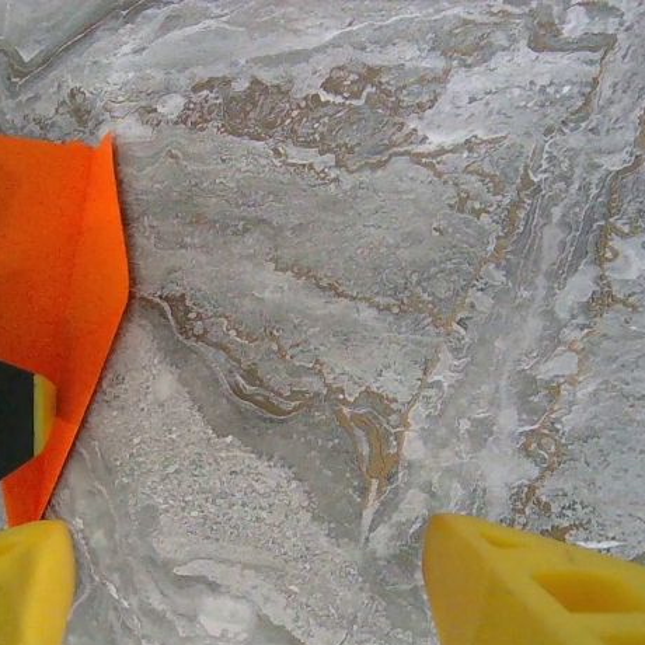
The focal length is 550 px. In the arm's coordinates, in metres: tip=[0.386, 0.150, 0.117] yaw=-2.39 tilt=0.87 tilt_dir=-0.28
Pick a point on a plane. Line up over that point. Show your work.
Plane: pixel (52, 239)
Spot straight below the gripper: (407, 517)
Error right in the image ~ -0.156 m
Error up in the image ~ 0.129 m
Image right, in the arm's axes = (cos(yaw), sin(yaw)) = (cos(-2.39), sin(-2.39)) = (-0.731, -0.683)
Image up, in the arm's axes = (-sin(yaw), cos(yaw)) = (0.683, -0.731)
Move = error right * image right + error up * image up = -0.156 * (-0.731, -0.683) + 0.129 * (0.683, -0.731) = (0.202, 0.012) m
Target = tip + move = (0.386, 0.150) + (0.202, 0.012) = (0.588, 0.162) m
Distance to move = sqrt(0.202**2 + 0.012**2) = 0.202 m
Lined up already (within 0.02 m)? 0.202 >= 0.02, so no
